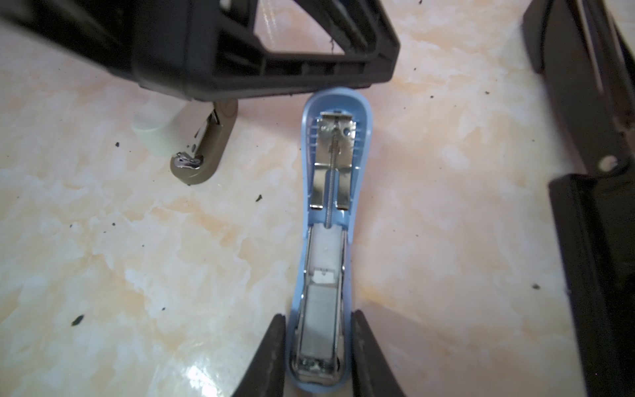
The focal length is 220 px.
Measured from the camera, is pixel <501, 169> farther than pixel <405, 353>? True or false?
True

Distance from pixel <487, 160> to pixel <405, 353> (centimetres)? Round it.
10 centimeters

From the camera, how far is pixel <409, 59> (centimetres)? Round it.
16 centimeters

